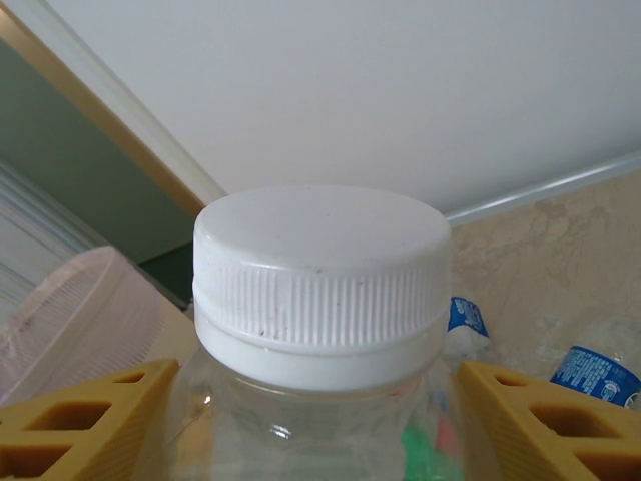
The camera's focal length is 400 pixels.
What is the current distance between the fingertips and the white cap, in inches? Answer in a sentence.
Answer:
Measured from the fingertips, the white cap is 1.7 inches away.
